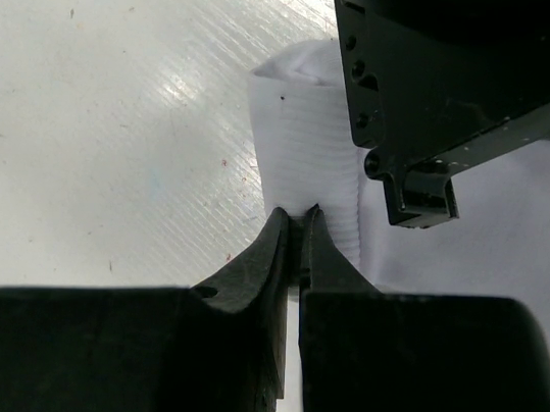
Tell me whether the white fabric at (541,237) sits left of the fingers. Answer yes or no.
no
What distance is the white fabric at (541,237) from the camera at (cm)?
14.8 centimetres
